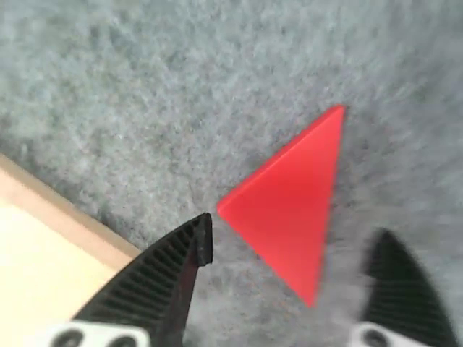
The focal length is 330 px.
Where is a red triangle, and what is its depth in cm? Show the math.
Location: (277, 209)
Edges: (233, 190), (328, 206)
Span in pixels = √((328 - 233)² + (206 - 190)²) = 96 px
Real span ≈ 4.7 cm
Distance from the camera = focal length × real span / span in pixels = 330 × 4.7 / 96 = 16.2 cm
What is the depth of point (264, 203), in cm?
15.4
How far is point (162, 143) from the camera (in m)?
0.146
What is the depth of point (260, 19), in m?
0.133
